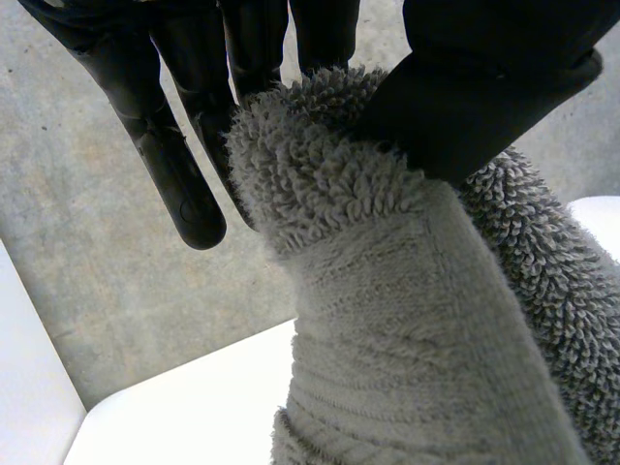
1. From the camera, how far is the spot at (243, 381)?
Approximately 0.590 m.
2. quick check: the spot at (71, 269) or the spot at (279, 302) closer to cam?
The spot at (71, 269).
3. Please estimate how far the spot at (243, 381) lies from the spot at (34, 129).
Approximately 0.524 m.
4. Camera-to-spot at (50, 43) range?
Approximately 0.599 m.
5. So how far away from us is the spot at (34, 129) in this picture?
Approximately 0.606 m.
